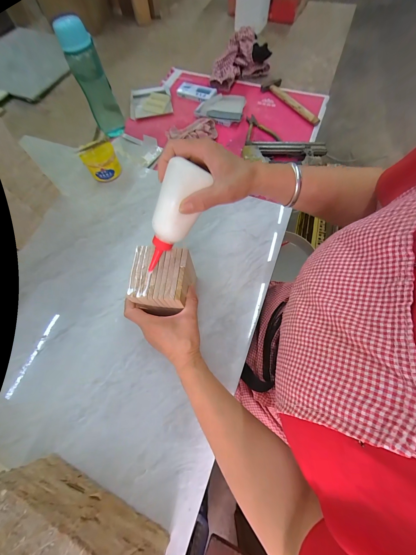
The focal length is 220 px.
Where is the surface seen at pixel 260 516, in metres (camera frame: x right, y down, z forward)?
(0.050, 0.228, 0.210)

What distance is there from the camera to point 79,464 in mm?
326

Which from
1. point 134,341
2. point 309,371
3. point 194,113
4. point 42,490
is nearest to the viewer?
point 309,371

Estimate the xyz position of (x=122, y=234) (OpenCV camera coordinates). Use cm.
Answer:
(-19.2, -9.7, 49.4)

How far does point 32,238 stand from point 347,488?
0.635 m

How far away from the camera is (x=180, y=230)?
0.958ft

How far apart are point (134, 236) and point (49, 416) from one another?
1.168 ft

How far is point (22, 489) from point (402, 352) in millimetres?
396

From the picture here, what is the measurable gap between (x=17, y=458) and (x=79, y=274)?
1.008 ft

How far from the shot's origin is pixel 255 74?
0.766m

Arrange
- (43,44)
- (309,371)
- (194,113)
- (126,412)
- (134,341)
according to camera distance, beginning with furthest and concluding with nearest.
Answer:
1. (43,44)
2. (194,113)
3. (134,341)
4. (126,412)
5. (309,371)

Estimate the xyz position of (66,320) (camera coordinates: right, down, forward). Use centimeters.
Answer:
(-26.8, 8.1, 41.6)

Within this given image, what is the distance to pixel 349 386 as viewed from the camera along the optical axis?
153 mm

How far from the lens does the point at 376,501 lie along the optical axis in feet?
0.413

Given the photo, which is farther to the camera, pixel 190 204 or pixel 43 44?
pixel 43 44

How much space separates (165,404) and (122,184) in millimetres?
512

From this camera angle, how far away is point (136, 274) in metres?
0.333

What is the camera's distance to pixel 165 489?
31.4 centimetres

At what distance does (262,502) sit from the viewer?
0.213 meters

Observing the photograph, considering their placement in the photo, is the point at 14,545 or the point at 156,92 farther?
the point at 156,92

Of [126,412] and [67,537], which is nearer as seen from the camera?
[67,537]

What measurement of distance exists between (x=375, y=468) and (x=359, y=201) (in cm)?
31.0

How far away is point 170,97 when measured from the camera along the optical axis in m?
0.723
